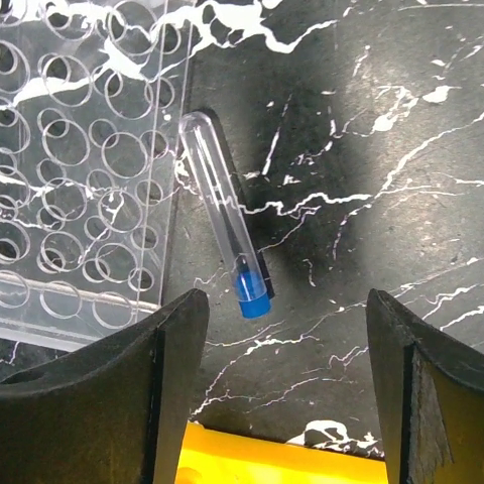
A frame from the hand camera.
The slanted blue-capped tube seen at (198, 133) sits 167 mm from the camera.
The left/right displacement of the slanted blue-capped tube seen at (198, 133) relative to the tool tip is 33 mm left.
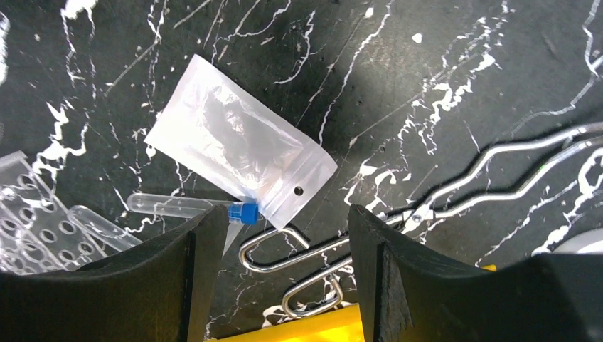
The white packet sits 172 mm from the camera.
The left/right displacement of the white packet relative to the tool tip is 37 mm left.
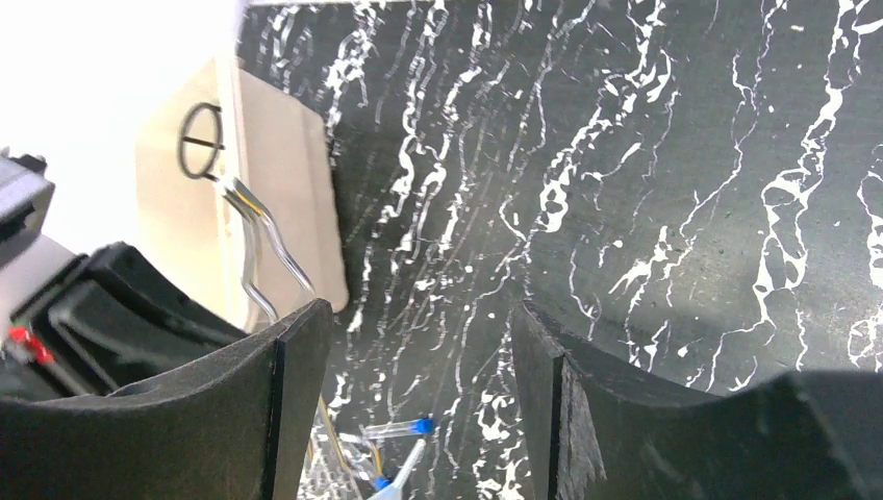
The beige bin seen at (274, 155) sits 452 mm from the camera.
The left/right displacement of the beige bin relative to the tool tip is 157 mm left.
